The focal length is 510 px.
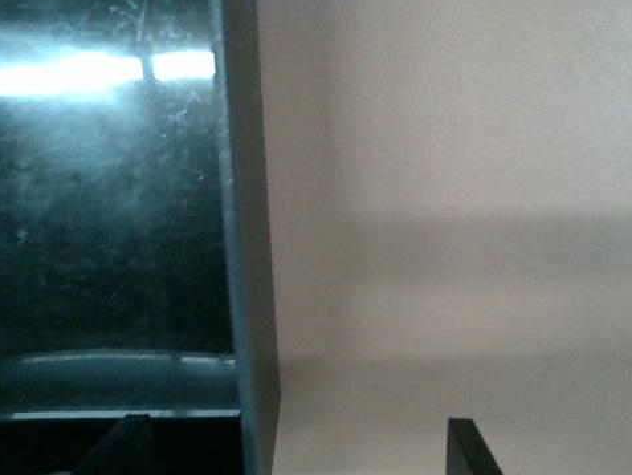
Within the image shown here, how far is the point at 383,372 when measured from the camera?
0.806ft

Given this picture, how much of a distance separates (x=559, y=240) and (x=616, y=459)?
117 millimetres

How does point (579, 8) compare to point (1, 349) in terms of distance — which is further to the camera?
point (1, 349)

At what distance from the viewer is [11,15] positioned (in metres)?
0.229

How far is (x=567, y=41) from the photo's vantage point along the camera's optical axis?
217 mm

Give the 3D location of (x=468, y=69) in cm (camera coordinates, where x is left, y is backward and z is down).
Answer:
(-6.6, -22.1, -7.3)

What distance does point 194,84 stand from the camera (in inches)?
9.03

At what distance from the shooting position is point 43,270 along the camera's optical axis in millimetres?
248

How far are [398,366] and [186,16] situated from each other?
0.186 metres

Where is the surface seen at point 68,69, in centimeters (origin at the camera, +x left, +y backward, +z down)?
(11.0, -23.2, -7.4)

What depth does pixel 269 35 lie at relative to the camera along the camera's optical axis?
224 millimetres

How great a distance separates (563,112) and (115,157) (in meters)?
0.201

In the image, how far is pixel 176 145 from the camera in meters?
0.234

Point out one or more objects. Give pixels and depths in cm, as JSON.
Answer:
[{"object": "black box", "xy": [72, 189], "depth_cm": 24.0}]

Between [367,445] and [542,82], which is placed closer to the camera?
[542,82]

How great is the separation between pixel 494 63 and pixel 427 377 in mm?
148

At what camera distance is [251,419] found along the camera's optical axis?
147 millimetres

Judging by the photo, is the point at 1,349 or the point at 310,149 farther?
the point at 1,349
